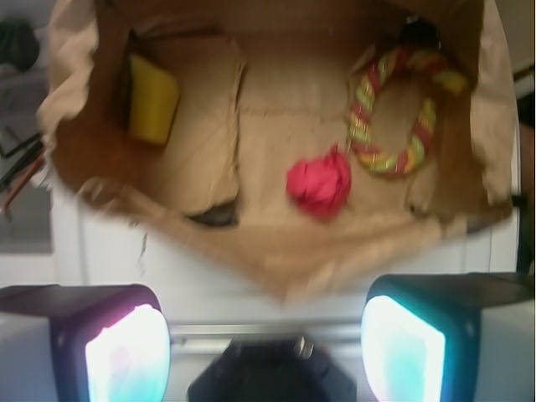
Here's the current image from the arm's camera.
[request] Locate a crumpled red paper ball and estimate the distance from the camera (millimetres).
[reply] [319, 183], 214 mm
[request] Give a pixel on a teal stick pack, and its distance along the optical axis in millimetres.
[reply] No teal stick pack in view, so I can't say.
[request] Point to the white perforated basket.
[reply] I don't see any white perforated basket in this image.
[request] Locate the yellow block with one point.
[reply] [153, 100]
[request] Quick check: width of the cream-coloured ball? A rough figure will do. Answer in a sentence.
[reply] I don't see any cream-coloured ball in this image.
